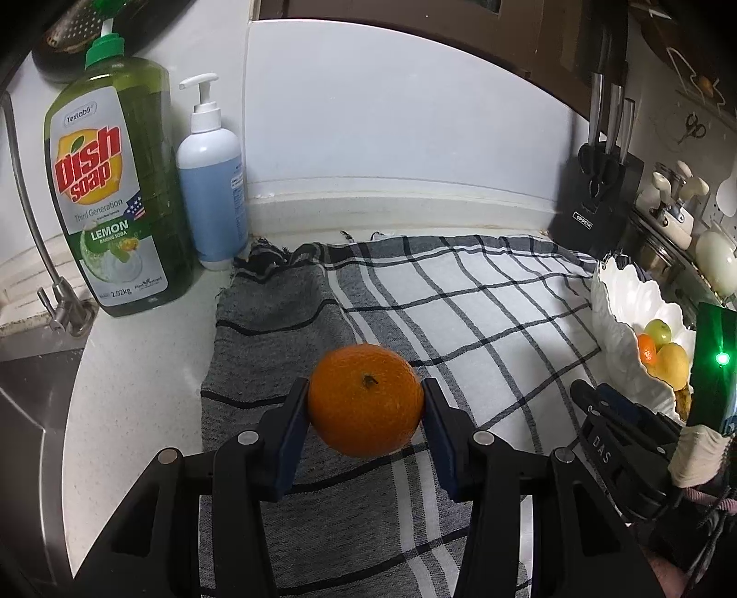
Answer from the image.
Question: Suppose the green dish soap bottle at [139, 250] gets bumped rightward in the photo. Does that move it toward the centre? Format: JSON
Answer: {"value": "yes"}

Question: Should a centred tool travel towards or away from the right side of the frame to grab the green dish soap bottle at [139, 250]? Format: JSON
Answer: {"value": "away from"}

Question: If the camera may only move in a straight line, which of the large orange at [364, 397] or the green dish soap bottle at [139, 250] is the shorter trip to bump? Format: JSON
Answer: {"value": "the large orange"}

